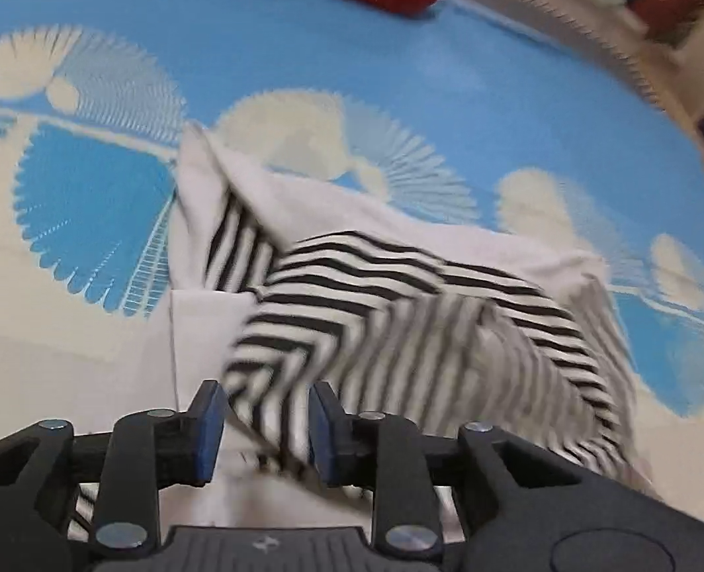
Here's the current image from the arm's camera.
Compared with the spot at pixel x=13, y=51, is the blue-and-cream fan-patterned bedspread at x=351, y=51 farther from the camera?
Yes

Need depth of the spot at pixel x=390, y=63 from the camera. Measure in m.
Roughly 0.606 meters

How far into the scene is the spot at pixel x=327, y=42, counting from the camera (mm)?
Roughly 578 millimeters

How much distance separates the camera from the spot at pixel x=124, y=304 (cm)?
Roughly 30.5 centimeters

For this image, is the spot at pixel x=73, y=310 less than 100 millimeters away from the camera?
No

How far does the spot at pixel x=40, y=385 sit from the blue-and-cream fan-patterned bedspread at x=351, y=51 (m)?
Roughly 0.531 meters

